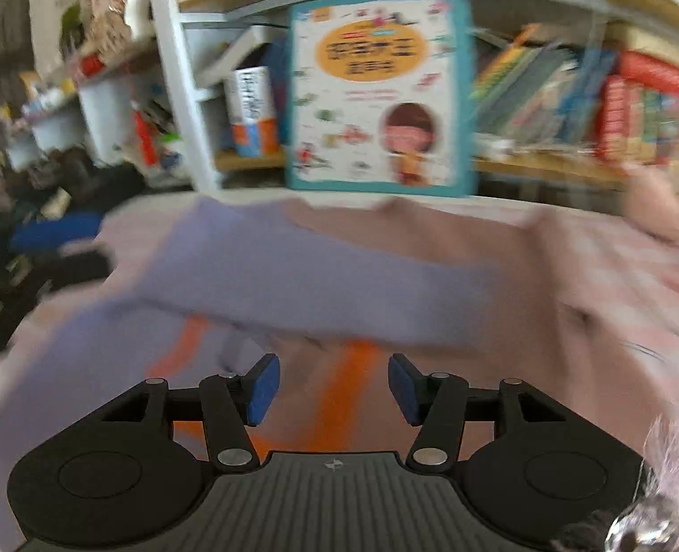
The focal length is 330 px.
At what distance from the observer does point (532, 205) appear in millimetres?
353

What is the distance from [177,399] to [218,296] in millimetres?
195

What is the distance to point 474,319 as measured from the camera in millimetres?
210

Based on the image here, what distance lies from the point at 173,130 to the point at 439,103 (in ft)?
1.91

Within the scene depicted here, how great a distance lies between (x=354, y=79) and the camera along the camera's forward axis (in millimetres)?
374

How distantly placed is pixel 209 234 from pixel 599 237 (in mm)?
439

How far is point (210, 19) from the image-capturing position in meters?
0.41

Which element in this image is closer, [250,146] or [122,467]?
[122,467]

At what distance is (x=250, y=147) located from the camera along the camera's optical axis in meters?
0.48

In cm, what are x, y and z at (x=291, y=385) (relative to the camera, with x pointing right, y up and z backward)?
(-2.8, -6.5, -18.8)

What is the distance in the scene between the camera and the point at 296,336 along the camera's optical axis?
22.1 centimetres

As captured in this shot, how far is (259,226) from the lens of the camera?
0.35 metres

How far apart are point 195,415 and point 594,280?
1.023 feet

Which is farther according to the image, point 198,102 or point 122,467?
point 198,102

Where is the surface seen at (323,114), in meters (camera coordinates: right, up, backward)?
(-0.021, 0.213, -0.404)

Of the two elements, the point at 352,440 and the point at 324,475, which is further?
the point at 352,440

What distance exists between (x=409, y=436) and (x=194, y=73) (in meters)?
0.58

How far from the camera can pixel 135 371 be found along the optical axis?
0.20 meters

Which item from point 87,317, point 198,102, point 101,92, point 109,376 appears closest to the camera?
point 109,376

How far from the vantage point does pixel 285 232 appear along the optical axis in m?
0.33

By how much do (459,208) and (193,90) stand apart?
0.43 meters

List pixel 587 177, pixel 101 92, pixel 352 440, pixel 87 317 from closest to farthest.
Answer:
1. pixel 352 440
2. pixel 87 317
3. pixel 587 177
4. pixel 101 92

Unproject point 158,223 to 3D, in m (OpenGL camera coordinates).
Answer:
(-0.269, 0.079, -0.440)
